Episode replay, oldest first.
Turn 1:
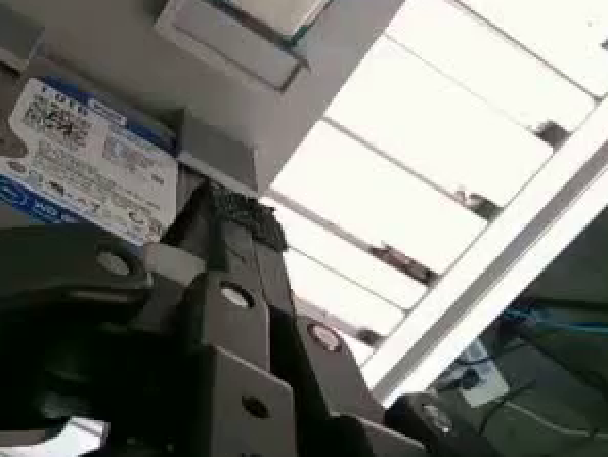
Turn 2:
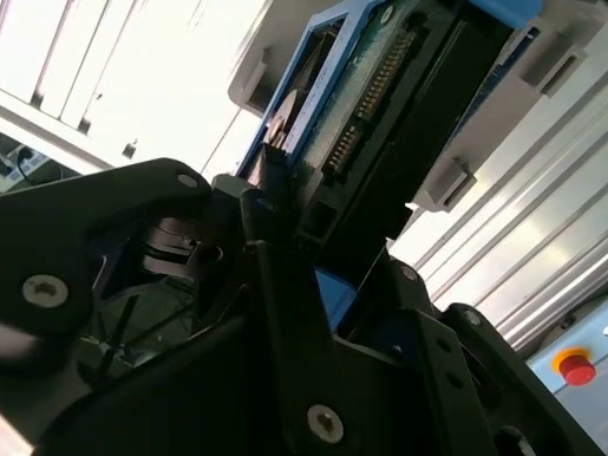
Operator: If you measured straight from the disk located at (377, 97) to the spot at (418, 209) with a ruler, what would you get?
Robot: 31.8 centimetres
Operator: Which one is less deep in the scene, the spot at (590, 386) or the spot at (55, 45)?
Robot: the spot at (55, 45)
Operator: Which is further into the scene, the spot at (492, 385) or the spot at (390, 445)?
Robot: the spot at (492, 385)
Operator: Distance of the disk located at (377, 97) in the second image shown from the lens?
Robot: 11.3 centimetres
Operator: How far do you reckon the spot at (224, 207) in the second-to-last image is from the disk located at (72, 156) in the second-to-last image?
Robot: 10.0 centimetres
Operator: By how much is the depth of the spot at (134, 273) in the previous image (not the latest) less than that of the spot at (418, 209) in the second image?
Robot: 30.7 centimetres
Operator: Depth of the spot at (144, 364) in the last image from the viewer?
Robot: 6.8 centimetres
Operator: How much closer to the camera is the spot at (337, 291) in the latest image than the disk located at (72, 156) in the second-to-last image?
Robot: 12.4 centimetres
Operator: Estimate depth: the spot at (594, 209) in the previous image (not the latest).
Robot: 37.0 centimetres
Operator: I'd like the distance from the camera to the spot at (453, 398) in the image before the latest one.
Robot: 149.7 centimetres
